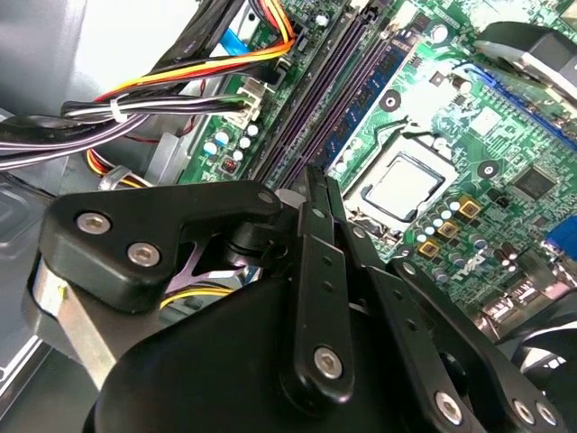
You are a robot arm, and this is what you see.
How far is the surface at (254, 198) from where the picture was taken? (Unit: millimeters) 114 millimeters
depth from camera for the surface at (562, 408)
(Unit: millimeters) 172 millimeters
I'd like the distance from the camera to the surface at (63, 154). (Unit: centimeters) 15 centimeters
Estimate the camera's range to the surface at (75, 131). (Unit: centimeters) 15 centimeters
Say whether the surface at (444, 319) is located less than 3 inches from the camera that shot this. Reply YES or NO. NO
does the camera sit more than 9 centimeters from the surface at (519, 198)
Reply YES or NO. YES
